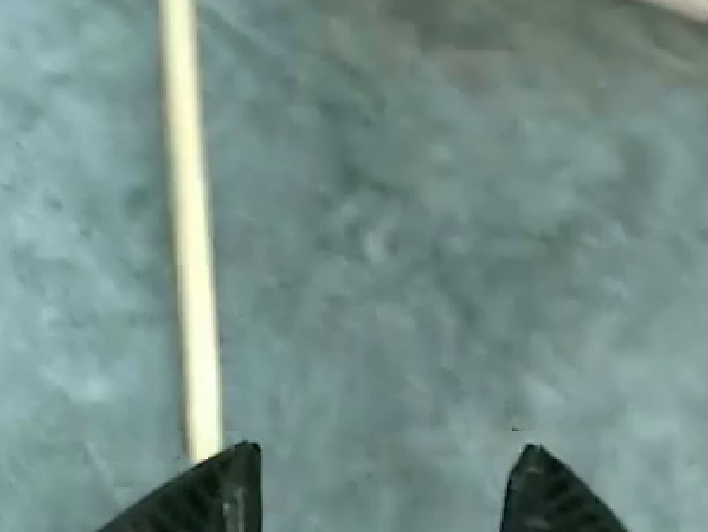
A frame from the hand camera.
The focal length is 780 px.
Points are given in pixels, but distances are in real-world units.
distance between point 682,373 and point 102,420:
4.0 in
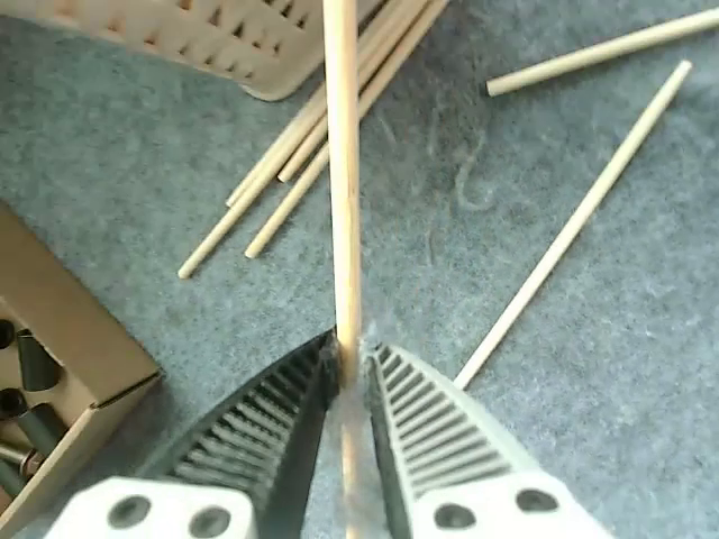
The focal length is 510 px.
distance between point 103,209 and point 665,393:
11.3 in
